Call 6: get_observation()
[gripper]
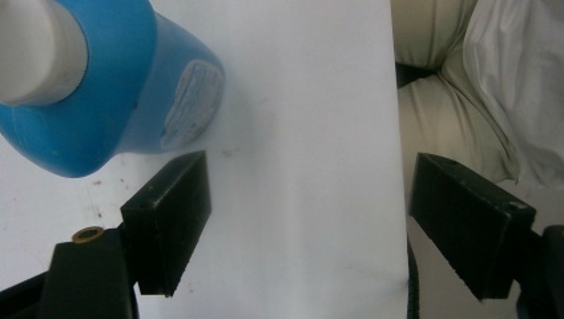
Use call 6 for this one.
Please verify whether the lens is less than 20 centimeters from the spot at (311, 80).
nope
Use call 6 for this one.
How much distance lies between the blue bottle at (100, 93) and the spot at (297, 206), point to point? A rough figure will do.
approx. 21 centimeters
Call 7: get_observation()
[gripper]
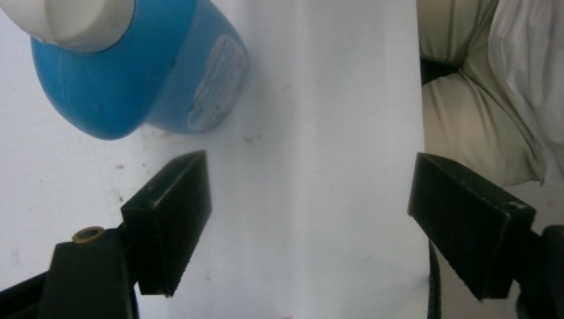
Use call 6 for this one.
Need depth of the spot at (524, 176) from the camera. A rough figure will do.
approx. 39 centimeters
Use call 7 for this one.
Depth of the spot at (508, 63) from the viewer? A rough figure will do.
approx. 35 centimeters
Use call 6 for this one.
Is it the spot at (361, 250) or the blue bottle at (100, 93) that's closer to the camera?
the blue bottle at (100, 93)
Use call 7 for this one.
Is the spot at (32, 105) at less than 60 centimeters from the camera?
yep
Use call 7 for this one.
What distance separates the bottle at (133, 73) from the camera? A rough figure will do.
approx. 10 centimeters
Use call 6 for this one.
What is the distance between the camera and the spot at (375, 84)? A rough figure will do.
approx. 27 centimeters
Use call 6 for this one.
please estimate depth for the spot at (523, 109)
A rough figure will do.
approx. 34 centimeters
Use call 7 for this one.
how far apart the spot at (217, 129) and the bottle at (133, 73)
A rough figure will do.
approx. 17 centimeters
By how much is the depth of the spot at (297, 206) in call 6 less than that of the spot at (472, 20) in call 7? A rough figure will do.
10 centimeters
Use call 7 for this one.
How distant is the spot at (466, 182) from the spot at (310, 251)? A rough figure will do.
approx. 22 centimeters
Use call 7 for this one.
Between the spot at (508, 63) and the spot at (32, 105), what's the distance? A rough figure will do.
approx. 52 centimeters
